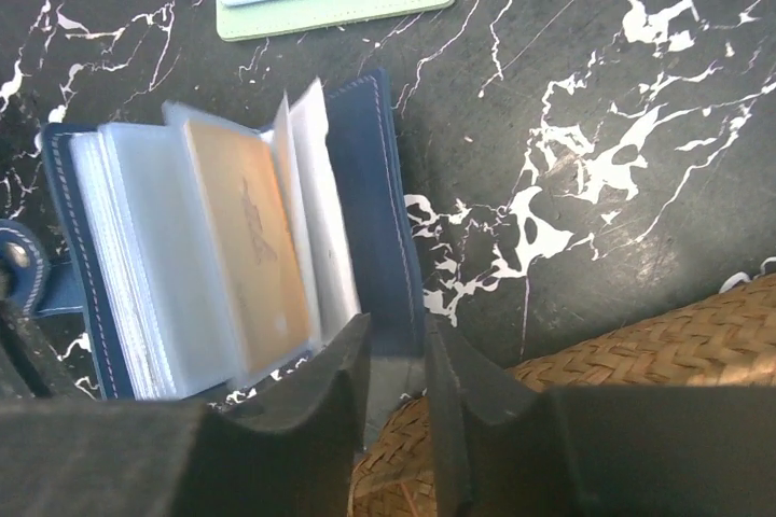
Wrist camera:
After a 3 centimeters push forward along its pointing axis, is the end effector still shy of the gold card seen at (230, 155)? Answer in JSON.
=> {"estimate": true}
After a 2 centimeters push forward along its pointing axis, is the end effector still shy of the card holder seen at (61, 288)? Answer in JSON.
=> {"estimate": false}
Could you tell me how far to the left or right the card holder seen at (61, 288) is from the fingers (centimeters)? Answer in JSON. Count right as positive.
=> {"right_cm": -10.3}
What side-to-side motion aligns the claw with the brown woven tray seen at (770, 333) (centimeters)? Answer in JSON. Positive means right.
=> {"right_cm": 10.3}
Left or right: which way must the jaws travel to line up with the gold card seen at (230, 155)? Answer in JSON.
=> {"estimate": "left"}
